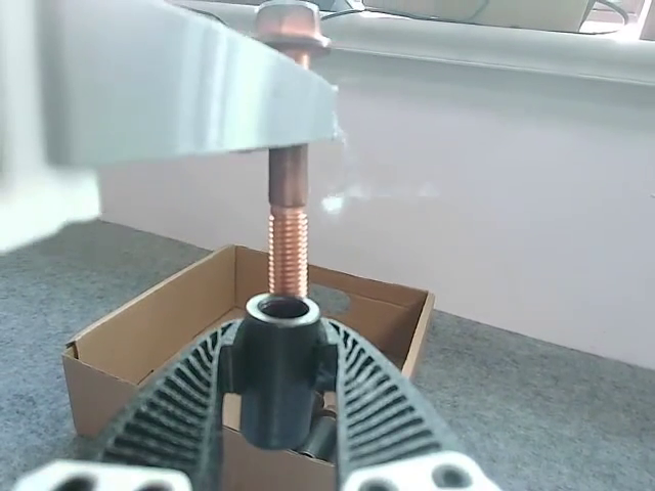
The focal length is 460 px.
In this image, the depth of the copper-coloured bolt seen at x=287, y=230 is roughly 0.13 m.
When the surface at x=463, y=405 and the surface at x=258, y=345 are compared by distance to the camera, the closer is the surface at x=258, y=345.
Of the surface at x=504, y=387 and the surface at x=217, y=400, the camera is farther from the surface at x=504, y=387.
